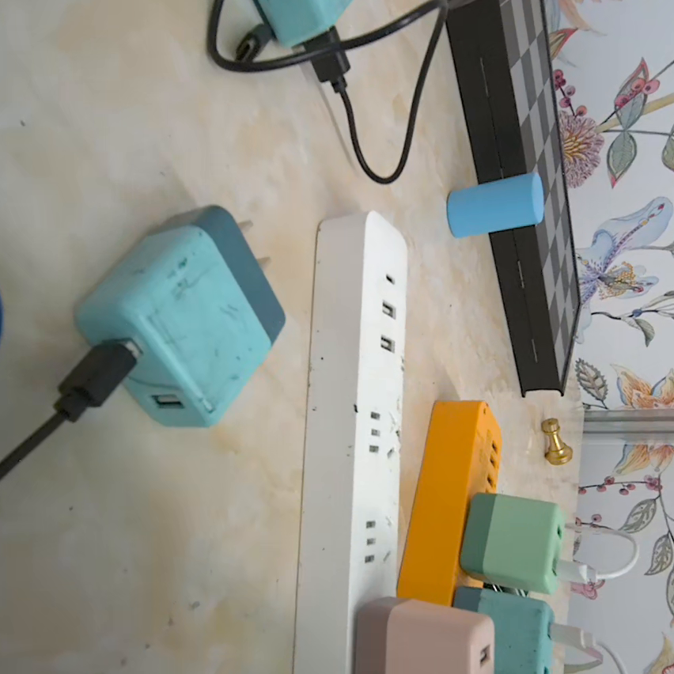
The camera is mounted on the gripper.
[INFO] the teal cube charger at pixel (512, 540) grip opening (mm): 48
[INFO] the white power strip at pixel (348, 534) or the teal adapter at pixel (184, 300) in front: teal adapter
